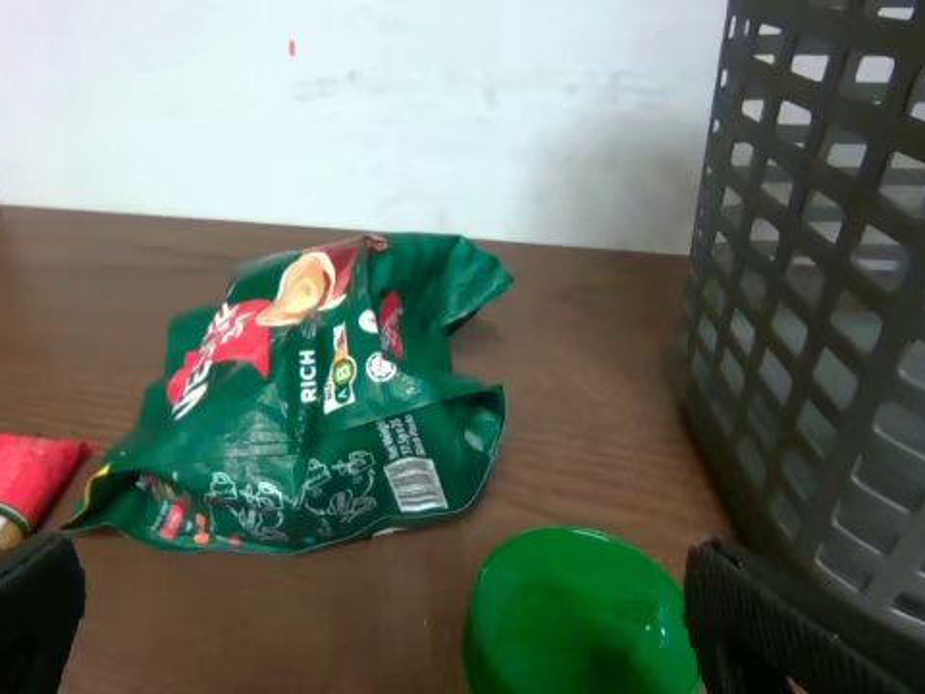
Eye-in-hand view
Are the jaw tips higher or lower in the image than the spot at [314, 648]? higher
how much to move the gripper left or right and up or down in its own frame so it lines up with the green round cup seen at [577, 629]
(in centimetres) 5.7 cm to the right, 8.0 cm down
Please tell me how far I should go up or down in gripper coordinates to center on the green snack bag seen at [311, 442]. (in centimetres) 8.4 cm down
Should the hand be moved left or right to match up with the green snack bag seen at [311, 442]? left
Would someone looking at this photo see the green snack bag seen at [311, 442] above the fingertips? yes
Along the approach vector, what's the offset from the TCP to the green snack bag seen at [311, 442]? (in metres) 0.156 m
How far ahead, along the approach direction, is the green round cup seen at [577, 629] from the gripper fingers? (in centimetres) 5.5 cm
